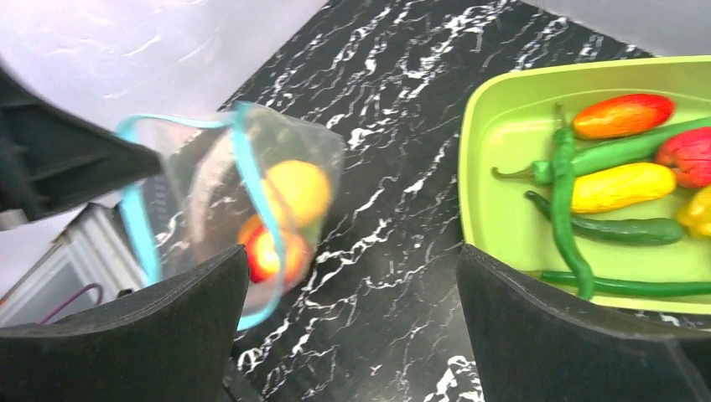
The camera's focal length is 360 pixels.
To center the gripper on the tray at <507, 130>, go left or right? Right.
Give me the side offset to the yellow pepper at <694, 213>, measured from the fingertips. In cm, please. Right 36.3 cm.
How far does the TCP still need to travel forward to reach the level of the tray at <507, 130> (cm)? 32.0 cm.
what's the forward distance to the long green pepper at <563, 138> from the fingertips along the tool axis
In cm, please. 26.1 cm.
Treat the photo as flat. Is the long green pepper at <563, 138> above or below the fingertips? Above.
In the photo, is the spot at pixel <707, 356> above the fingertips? No.
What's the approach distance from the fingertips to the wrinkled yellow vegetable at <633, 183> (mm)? 192 mm.
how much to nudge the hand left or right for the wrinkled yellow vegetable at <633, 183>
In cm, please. Right 31.6 cm.
